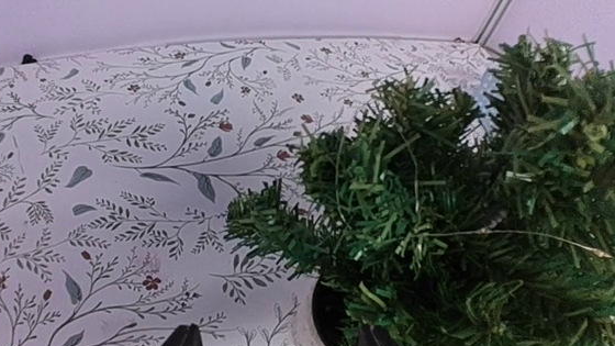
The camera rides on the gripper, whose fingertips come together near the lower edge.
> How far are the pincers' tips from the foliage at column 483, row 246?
10.5 cm from the fingertips.
